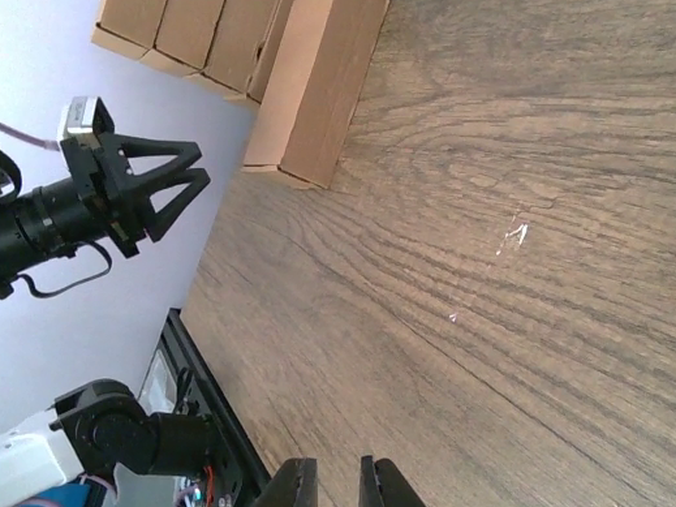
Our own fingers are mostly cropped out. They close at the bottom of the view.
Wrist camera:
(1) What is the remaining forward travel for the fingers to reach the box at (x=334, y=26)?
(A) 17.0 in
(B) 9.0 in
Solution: A
